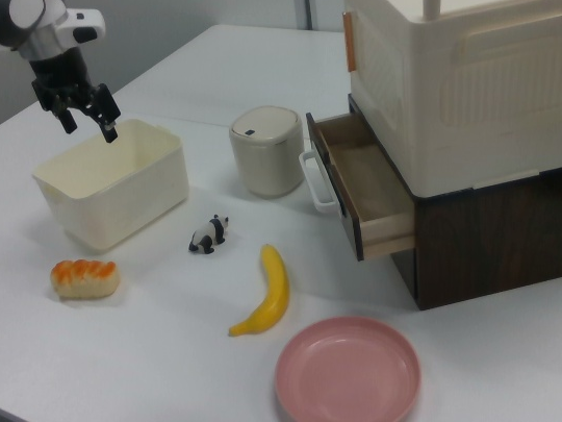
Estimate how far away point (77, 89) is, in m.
0.973
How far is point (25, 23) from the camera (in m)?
0.815
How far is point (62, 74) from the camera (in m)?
0.945
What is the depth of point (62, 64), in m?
0.938
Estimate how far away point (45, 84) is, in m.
0.958
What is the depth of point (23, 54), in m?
0.923
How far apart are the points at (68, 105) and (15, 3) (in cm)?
24.3
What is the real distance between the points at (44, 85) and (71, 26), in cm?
11.1
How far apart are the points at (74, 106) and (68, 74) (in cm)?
7.3
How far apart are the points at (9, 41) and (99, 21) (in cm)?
15.6
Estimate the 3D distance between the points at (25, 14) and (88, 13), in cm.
14.5
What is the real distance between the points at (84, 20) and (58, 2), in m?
0.042
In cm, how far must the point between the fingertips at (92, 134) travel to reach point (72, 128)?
4.4
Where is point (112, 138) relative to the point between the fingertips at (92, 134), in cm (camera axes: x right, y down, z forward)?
4.4, 0.7, -3.4
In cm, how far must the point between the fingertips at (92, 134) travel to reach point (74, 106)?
6.8
